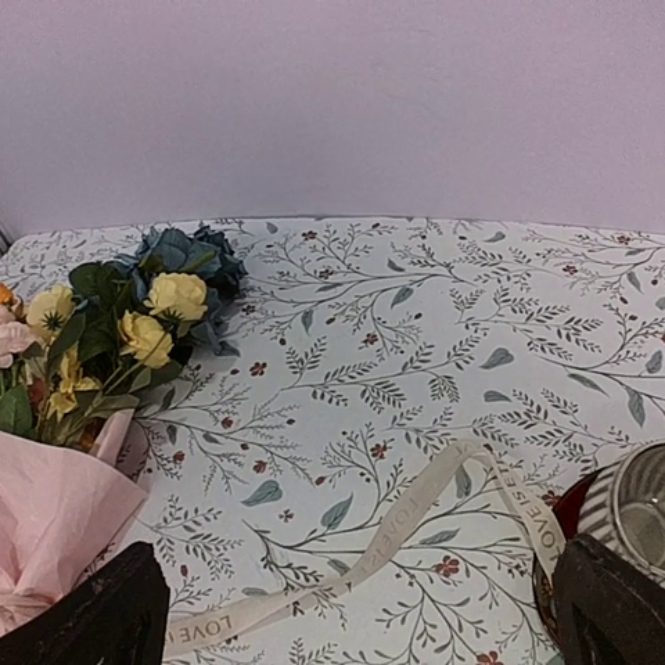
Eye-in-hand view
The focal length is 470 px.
Which way, right or left, would I slide the gripper in a photo edit to move it toward the cream printed ribbon at pixel [200, 631]?
left
If the picture were rotated 90 degrees to the left, would the cream printed ribbon at pixel [200, 631] sit above or below the grey-and-white striped cup at pixel [661, 506]?
below
To set a sponge in the same half of the image as the grey-and-white striped cup at pixel [661, 506], should the robot put it in the right or left half?
right
Scanning the photo from top to bottom, which of the cream printed ribbon at pixel [200, 631] or the grey-and-white striped cup at pixel [661, 506] would you reach last?
the cream printed ribbon
